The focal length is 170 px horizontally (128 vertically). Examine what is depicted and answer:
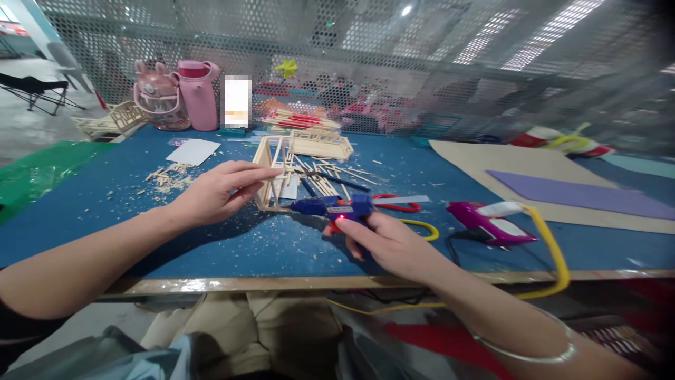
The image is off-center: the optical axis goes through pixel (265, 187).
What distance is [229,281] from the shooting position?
0.634ft

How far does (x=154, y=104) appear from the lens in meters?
0.42

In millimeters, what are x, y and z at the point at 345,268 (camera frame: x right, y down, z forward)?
(105, 141, 219)

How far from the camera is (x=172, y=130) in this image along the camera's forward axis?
0.51 meters

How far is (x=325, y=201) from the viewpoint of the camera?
0.676 ft

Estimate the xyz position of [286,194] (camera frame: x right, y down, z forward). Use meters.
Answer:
(0.040, 0.018, 0.314)

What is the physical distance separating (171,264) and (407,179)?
0.52 m

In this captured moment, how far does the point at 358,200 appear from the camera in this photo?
0.598 feet

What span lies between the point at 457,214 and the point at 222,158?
1.607 feet

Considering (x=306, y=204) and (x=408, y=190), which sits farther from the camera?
(x=408, y=190)

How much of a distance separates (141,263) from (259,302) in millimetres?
238

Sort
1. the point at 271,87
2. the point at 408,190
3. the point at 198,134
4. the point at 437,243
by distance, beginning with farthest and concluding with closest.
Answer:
the point at 271,87 → the point at 198,134 → the point at 408,190 → the point at 437,243

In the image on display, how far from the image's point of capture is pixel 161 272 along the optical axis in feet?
0.65

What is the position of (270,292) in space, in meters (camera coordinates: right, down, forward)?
(0.011, 0.257, 0.310)

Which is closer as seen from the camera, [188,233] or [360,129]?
[188,233]

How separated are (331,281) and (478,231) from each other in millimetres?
279

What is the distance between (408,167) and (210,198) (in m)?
0.53

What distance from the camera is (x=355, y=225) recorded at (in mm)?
183

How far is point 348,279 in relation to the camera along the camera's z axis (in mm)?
211

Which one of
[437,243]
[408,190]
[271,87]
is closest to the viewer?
[437,243]

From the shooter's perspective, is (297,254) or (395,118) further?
(395,118)

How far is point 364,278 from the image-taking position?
213mm

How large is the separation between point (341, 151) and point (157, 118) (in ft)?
1.73
